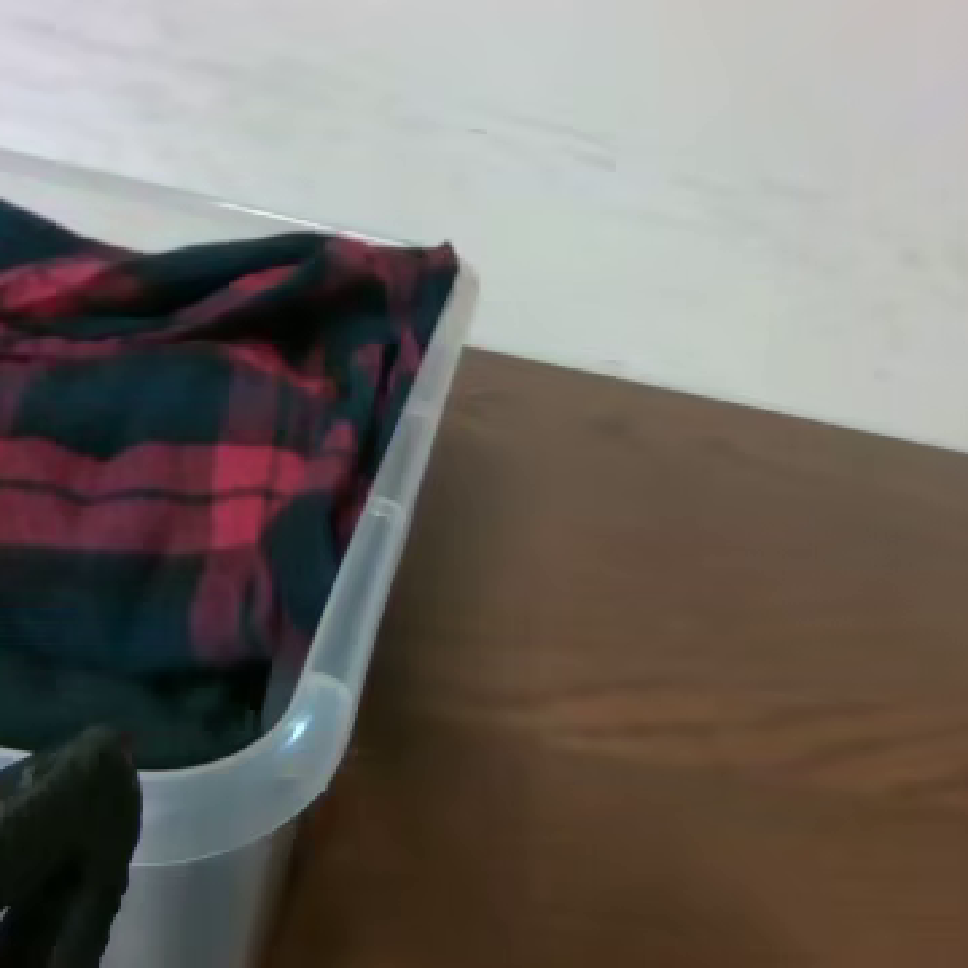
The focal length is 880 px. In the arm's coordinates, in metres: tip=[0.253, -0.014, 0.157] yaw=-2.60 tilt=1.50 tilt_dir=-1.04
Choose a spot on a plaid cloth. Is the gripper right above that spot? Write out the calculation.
Plaid cloth: pixel (38, 445)
Going straight down, the gripper lands: below the picture
Error right in the picture ≈ -0.119 m
Error up in the picture ≈ 0.115 m
Picture right, in the arm's axes = (cos(yaw), sin(yaw)) = (cos(-2.60), sin(-2.60)) = (-0.857, -0.516)
Picture up, in the arm's axes = (-sin(yaw), cos(yaw)) = (0.516, -0.857)
Move = error right · picture right + error up · picture up = -0.119 · (-0.857, -0.516) + 0.115 · (0.516, -0.857) = (0.161, -0.037) m
New position = tip + move = (0.253, -0.014) + (0.161, -0.037) = (0.414, -0.051) m
Length of the move = √(0.161² + (-0.037)²) = 0.165 m
Lined up (within 0.02 m)? 0.165 ≥ 0.02, so no
